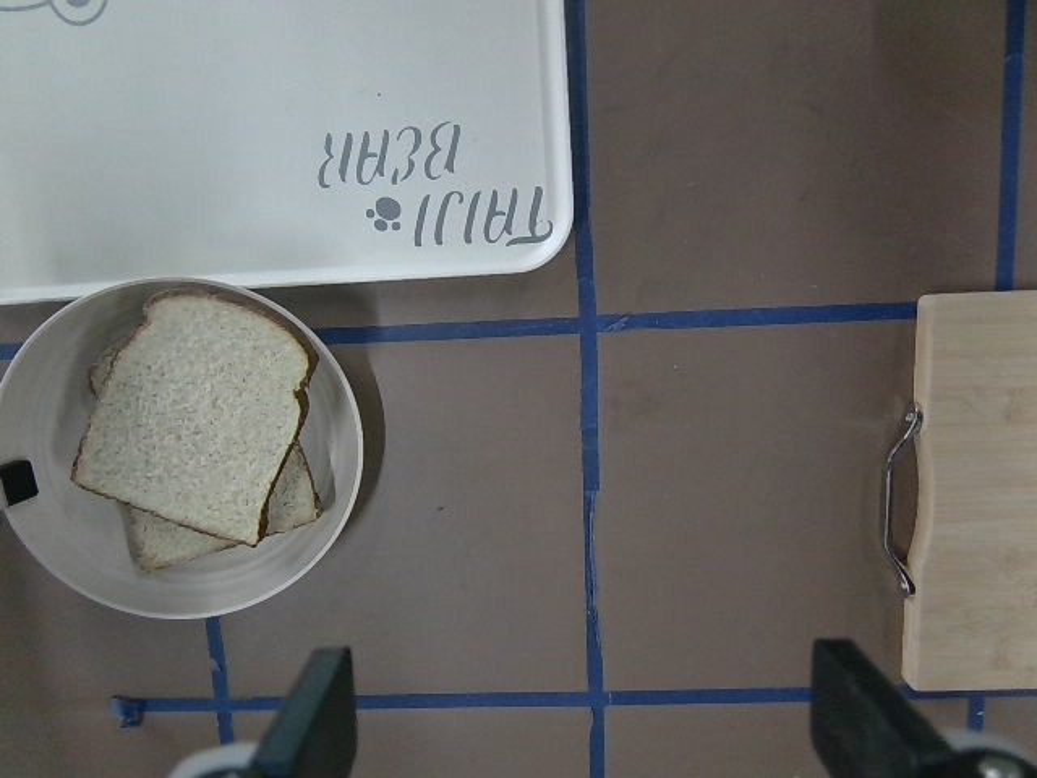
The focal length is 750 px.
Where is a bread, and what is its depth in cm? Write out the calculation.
Position in the image: (200, 412)
Edges: (162, 516), (238, 299)
Size in pixels = sqrt((238 - 162)**2 + (516 - 299)**2) = 230 px
True size ~ 13.5 cm
Depth = focal length * true size / size in pixels = 750 * 13.5 / 230 = 44.0 cm
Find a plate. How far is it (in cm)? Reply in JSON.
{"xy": [73, 530], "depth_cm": 45.0}
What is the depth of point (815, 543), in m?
0.455
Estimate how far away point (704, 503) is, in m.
0.454
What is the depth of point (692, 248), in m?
0.430
